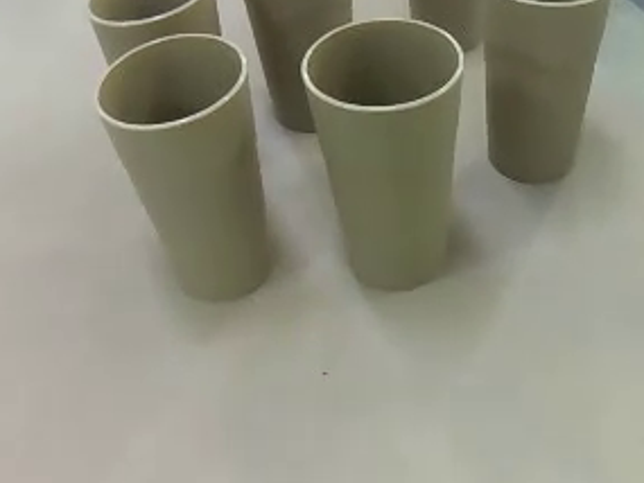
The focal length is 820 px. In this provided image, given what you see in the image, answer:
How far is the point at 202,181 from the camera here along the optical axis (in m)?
0.45

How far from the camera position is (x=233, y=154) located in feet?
1.48

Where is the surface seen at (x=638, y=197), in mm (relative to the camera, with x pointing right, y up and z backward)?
(228, 34, -555)

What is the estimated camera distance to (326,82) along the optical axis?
467 millimetres

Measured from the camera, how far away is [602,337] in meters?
0.48

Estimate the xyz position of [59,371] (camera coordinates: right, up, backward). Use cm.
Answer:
(-17.6, -8.3, -51.7)

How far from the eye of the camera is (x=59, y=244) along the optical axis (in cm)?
59.7

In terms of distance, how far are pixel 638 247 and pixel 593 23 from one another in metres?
0.16

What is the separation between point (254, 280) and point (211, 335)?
46 mm

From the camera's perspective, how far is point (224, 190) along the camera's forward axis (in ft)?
1.52

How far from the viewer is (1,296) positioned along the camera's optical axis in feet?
1.87

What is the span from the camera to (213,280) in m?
0.52

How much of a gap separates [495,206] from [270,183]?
0.17 metres

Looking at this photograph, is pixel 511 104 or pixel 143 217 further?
pixel 143 217

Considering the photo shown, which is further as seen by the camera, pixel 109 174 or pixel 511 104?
pixel 109 174

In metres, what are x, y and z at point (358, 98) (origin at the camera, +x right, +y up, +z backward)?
(0.021, 0.088, -0.495)

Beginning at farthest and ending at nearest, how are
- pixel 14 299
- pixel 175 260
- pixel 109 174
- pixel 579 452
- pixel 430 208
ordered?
pixel 109 174
pixel 14 299
pixel 175 260
pixel 430 208
pixel 579 452

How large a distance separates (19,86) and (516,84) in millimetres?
489

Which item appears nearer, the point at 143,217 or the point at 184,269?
the point at 184,269

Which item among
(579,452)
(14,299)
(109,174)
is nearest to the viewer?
(579,452)

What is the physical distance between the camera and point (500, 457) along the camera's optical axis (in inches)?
17.08

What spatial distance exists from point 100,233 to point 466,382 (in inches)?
11.71

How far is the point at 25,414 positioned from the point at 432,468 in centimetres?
26.4
